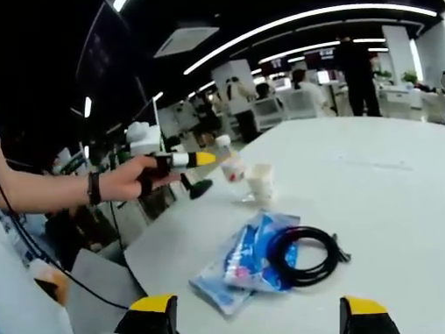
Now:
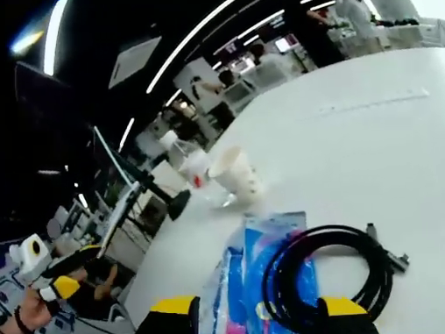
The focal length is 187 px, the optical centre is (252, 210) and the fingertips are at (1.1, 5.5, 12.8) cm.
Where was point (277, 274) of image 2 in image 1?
[275, 246]
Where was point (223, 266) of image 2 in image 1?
[239, 235]
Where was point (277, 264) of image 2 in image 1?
[276, 240]
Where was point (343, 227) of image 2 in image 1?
[319, 230]
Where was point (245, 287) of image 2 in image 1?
[255, 247]
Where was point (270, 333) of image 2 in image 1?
[265, 274]
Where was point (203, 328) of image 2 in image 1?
[213, 272]
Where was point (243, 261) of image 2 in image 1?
[257, 233]
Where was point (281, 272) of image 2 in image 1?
[278, 244]
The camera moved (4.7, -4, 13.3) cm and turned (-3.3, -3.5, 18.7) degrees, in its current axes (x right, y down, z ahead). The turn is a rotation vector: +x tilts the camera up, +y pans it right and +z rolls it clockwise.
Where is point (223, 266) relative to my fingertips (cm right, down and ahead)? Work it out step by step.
In image 1: (239, 235)
Lens distortion: small
Without the rotation = (239, 235) rotated by (3.3, 3.5, -18.7) degrees = (257, 225)
Shift in y = 225 - 266 = -41 px
Pixels from centre = 225 - 210 = 15 px
Depth = (focal length * move down - pixels from centre * move ahead) / shift = (187 * (-4) - 15 * 13.3) / (-41) = (-748 - 199.5) / (-41) = -947.5 / (-41) = 23.1 cm
Right of the camera ~ -3.7 cm
Down from the camera ~ 7.2 cm
From the fingertips = (right, down, depth) - fingertips = (-3.7, 7.2, 23.1) - (1.1, 5.5, 12.8) = (-4.8, 1.7, 10.3) cm
Between the fingers? no
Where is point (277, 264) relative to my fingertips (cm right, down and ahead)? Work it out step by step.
In image 1: (276, 240)
Lens distortion: small
Without the rotation = (276, 240) rotated by (3.3, 3.5, -18.7) degrees = (294, 218)
Shift in y = 218 - 264 = -46 px
Pixels from centre = 218 - 210 = 8 px
Depth = (focal length * move down - pixels from centre * move ahead) / shift = (187 * (-4) - 8 * 13.3) / (-46) = (-748 - 106.4) / (-46) = -854.4 / (-46) = 18.6 cm
Right of the camera ~ 2.5 cm
Down from the camera ~ 5.6 cm
From the fingertips = (right, down, depth) - fingertips = (2.5, 5.6, 18.6) - (1.1, 5.5, 12.8) = (1.4, 0.1, 5.8) cm
Between the fingers? no
